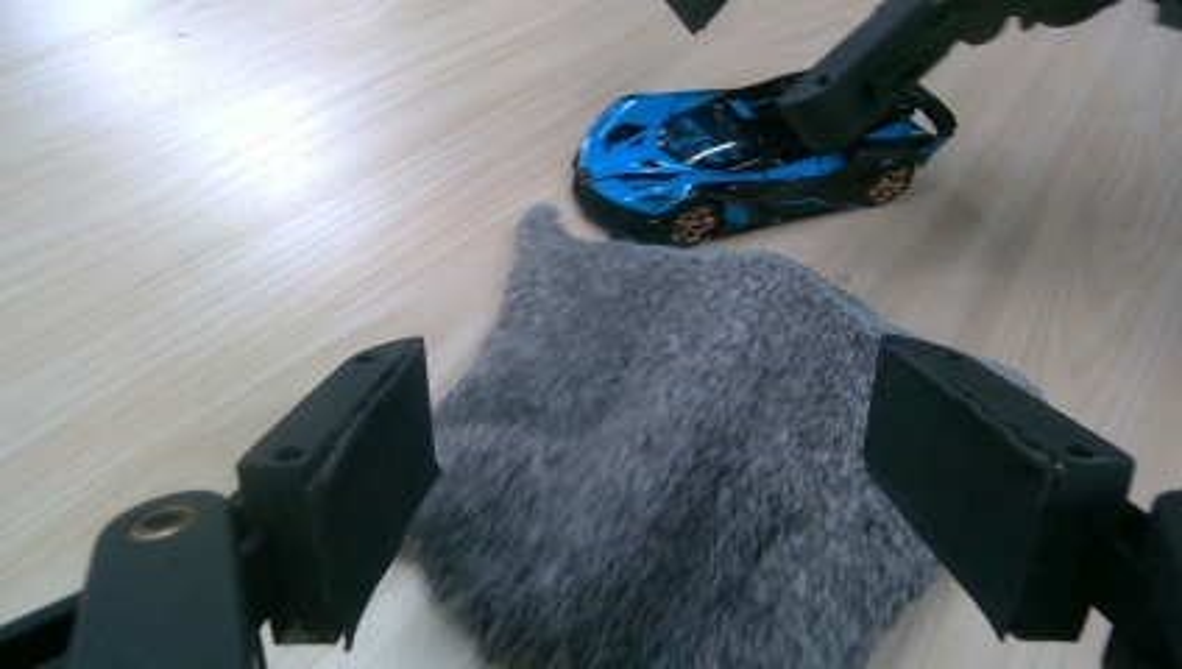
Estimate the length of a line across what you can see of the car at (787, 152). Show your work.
True span ≈ 15.2 cm
Edges: (576, 181), (955, 130)
Span in the image = √((955 − 576)² + (181 − 130)²) = 382 px
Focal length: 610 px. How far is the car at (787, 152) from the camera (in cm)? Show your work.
Depth = focal length × true span / span in the image = 610 × 15.2 / 382 = 24.3 cm
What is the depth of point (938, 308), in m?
0.22
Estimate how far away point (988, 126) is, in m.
0.30
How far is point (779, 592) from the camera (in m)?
0.13
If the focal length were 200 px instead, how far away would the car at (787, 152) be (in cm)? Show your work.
Depth = focal length × true span / span in the image = 200 × 15.2 / 382 = 8.0 cm
